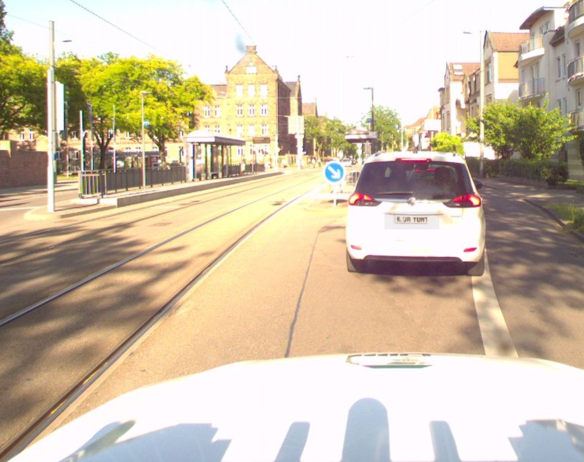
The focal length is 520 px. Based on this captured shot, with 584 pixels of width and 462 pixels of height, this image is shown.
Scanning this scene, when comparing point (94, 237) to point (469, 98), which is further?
point (469, 98)

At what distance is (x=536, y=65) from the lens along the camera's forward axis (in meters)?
33.2

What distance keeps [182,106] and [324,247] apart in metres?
52.9

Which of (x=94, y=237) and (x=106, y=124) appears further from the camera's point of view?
(x=106, y=124)

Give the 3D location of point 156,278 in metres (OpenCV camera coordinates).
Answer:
(-1.69, 0.57, 7.48)

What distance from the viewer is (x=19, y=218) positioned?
15.5 m

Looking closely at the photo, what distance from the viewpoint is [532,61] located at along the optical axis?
3385 cm

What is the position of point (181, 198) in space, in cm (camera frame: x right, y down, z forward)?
(-429, -142, 2262)

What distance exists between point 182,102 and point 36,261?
169 feet

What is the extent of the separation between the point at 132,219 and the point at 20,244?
4167mm

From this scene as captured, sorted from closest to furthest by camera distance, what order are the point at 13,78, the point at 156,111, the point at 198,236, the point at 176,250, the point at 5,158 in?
1. the point at 176,250
2. the point at 198,236
3. the point at 5,158
4. the point at 156,111
5. the point at 13,78

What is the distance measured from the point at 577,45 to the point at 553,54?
4.28 m

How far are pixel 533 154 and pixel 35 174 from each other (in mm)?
30499

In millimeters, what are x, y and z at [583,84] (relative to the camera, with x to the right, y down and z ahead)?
(16124, -7859, 25719)

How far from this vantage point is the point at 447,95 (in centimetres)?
6537

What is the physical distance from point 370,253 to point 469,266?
1.29 metres

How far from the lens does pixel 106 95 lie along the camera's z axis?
55.8 metres

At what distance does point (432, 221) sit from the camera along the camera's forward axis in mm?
6313

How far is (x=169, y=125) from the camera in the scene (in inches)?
2220

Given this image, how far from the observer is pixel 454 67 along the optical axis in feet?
207

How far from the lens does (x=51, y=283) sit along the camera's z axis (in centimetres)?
747

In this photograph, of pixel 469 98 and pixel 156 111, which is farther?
pixel 469 98

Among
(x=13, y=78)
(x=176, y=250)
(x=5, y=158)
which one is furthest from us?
(x=13, y=78)
